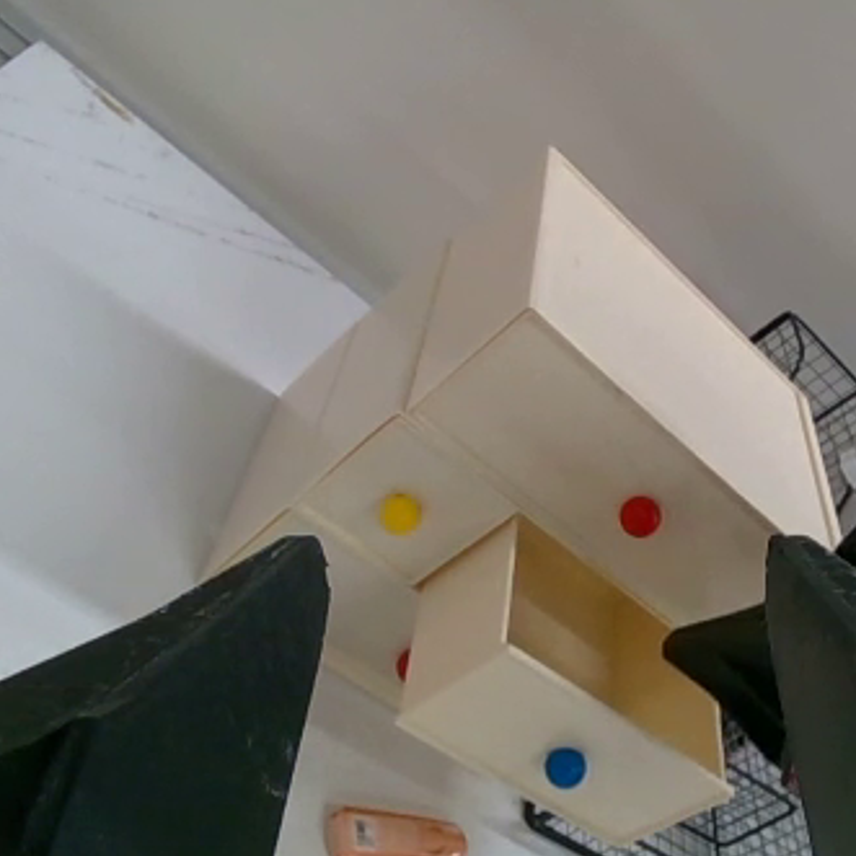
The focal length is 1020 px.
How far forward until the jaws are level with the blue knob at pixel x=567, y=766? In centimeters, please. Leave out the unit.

9.5

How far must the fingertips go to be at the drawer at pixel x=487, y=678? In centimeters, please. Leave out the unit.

29.4

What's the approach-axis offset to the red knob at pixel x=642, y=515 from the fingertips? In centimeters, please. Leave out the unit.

18.6

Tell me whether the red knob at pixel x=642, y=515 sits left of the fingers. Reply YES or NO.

NO.

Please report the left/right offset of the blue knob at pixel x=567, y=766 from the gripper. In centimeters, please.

right: 0.1

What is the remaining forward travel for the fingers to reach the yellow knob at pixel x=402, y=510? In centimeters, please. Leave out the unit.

19.1

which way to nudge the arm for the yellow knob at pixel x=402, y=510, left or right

left

